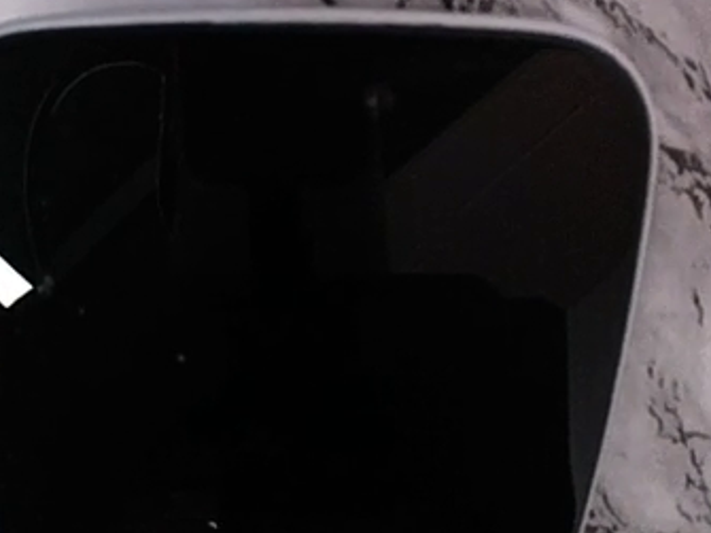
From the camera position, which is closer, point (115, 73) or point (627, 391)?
point (115, 73)

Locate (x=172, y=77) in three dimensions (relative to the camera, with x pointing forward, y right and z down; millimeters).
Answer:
(66, -17, -18)

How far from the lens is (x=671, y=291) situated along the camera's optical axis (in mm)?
88

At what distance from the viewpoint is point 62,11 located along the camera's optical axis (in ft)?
0.231

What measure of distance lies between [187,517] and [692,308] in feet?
0.225

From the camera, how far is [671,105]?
81 millimetres

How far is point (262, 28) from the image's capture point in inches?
2.59

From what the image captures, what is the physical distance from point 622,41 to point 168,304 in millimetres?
59

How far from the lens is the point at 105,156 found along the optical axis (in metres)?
0.067

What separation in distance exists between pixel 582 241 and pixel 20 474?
6.9 cm

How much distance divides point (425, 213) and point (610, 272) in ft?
0.077

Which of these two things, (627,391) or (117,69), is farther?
(627,391)

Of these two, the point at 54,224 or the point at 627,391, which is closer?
the point at 54,224

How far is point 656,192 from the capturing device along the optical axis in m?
0.084

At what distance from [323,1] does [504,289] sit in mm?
36

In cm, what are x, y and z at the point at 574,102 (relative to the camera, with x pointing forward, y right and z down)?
(7.3, 2.3, -1.7)

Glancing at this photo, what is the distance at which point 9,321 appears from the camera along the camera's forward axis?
7.1cm

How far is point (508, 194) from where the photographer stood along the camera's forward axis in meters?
0.075

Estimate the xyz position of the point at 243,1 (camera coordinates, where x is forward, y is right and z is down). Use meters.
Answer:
(0.073, -0.011, -0.028)

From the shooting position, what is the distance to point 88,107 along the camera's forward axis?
6.6 centimetres

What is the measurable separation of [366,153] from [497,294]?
0.021 m
